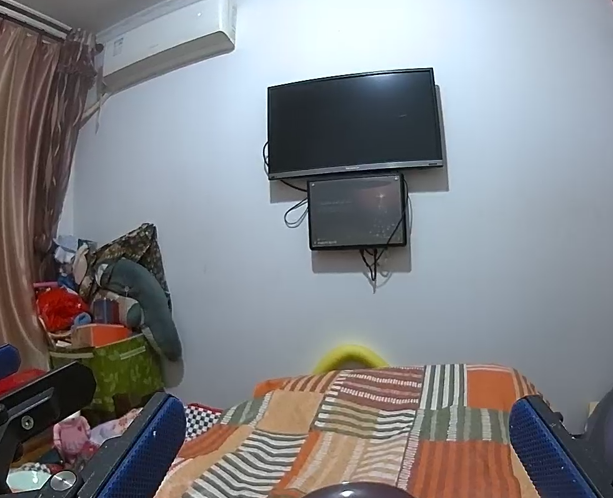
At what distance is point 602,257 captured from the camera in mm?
1285

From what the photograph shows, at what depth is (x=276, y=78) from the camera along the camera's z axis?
5.640 ft

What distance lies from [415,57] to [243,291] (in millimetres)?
1317

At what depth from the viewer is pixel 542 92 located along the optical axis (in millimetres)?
1367

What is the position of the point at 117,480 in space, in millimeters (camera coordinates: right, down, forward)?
(-47, 53, 72)

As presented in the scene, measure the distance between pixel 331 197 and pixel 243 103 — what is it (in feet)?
2.233

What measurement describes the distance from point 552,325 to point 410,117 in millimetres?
1046

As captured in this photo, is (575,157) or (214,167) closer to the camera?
(575,157)

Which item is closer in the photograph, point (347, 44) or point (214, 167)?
point (347, 44)

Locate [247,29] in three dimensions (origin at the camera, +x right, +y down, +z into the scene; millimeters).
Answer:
(-331, -1150, 1776)

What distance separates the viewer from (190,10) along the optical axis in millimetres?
1731

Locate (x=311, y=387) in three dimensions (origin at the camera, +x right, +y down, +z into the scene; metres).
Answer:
(0.008, 0.311, 0.832)

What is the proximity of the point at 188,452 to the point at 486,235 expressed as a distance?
133.1 centimetres

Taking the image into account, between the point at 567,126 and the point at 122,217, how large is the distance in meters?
2.250

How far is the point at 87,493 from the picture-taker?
6.3 cm

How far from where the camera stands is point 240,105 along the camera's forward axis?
69.71 inches

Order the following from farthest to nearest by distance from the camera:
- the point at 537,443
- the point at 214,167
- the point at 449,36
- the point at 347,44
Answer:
the point at 214,167
the point at 347,44
the point at 449,36
the point at 537,443

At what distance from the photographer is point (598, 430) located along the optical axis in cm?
108.6

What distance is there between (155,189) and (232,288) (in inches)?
27.02

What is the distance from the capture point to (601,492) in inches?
2.08

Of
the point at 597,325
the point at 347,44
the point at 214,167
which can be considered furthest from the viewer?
the point at 214,167

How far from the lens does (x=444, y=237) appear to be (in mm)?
1494
